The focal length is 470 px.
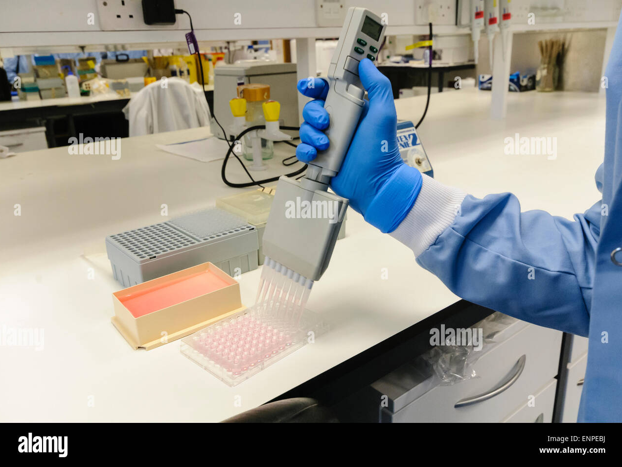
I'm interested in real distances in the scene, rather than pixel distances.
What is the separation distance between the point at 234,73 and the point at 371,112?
0.99 metres

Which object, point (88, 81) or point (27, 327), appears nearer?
point (27, 327)

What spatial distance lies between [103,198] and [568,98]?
97.6 inches

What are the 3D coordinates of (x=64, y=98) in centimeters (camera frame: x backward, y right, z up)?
(-387, -203, 111)

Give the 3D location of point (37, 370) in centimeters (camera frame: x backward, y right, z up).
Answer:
(-61, -36, -18)

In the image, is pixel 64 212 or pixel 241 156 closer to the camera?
pixel 64 212

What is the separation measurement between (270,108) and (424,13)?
0.75 m

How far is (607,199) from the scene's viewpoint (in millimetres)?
595

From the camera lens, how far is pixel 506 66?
2071 millimetres

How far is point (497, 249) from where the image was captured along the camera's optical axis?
632mm

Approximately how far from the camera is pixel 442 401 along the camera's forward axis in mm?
802

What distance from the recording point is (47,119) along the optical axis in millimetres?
3697

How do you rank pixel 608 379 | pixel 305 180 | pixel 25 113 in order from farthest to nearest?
pixel 25 113 → pixel 305 180 → pixel 608 379

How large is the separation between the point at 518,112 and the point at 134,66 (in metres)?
3.70

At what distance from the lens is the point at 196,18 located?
1152mm

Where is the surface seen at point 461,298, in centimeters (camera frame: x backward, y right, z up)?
(-75, 24, -10)

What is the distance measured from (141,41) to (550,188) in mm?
1082

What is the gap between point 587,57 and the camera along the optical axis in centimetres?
266

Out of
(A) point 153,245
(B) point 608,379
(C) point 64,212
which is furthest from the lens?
(C) point 64,212

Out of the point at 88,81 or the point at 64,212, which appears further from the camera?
the point at 88,81

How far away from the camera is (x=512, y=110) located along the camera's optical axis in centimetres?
233

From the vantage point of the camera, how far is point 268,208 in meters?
0.92

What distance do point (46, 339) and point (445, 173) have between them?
3.65 feet
